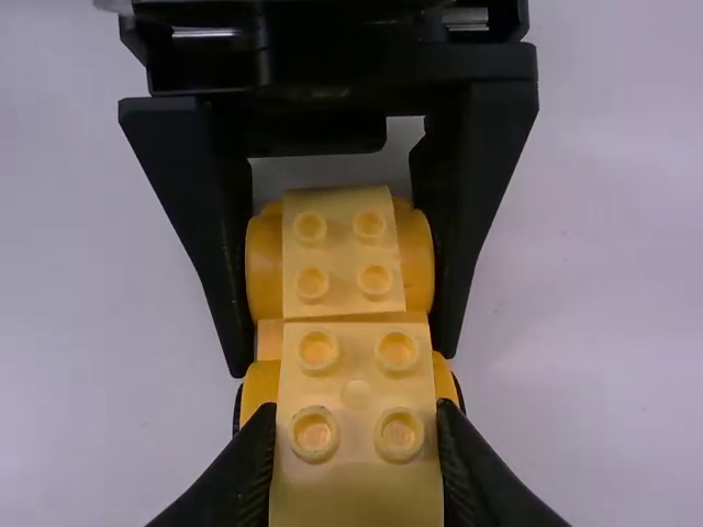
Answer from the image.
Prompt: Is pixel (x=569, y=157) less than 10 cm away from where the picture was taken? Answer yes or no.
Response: no

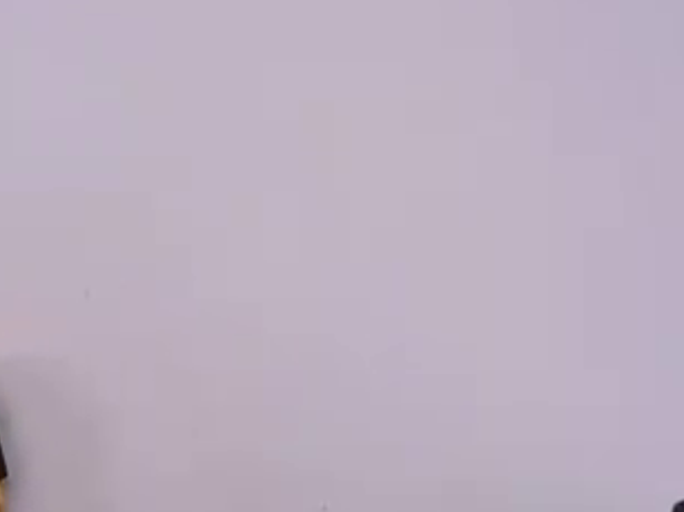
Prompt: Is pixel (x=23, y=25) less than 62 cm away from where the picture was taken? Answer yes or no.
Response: yes

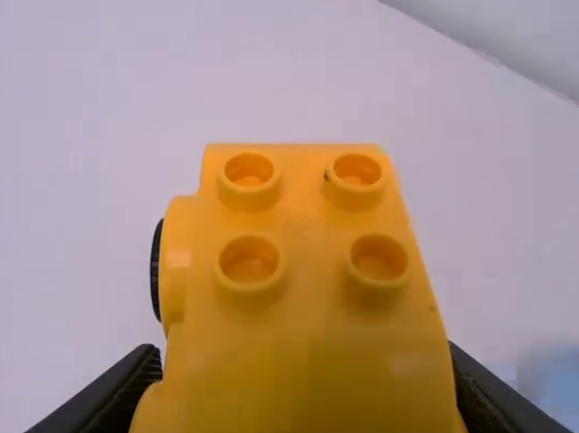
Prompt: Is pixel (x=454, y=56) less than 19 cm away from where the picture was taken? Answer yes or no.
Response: no

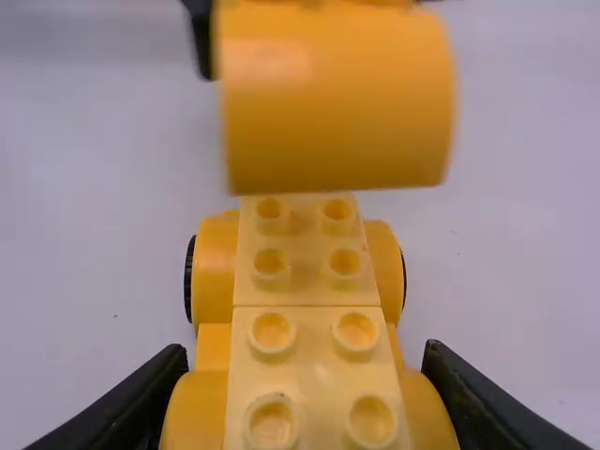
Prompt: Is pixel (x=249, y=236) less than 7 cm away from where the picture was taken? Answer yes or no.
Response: no

